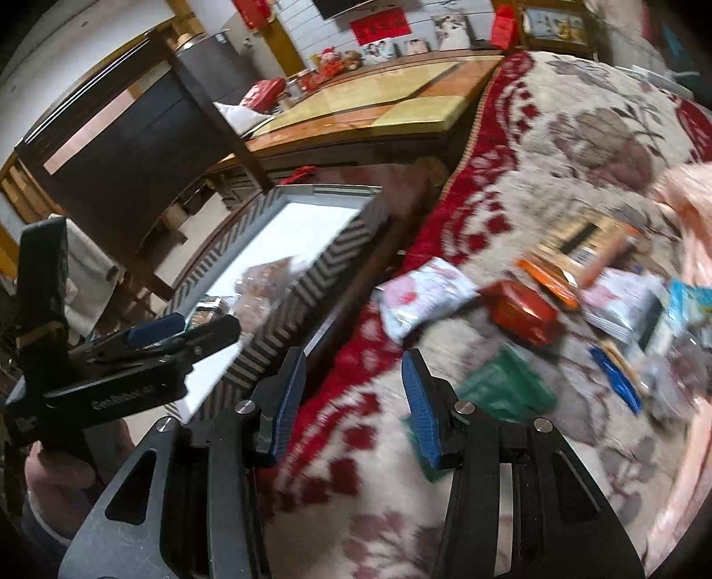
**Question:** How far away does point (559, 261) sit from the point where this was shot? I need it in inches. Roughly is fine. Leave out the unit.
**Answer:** 7

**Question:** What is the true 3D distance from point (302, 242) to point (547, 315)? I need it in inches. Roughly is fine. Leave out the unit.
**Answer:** 11

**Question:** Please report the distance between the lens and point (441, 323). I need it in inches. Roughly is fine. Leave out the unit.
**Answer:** 8

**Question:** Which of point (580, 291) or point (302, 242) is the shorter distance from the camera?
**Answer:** point (580, 291)

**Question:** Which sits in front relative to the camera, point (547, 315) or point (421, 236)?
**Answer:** point (547, 315)

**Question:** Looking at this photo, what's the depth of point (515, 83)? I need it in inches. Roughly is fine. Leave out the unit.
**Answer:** 11

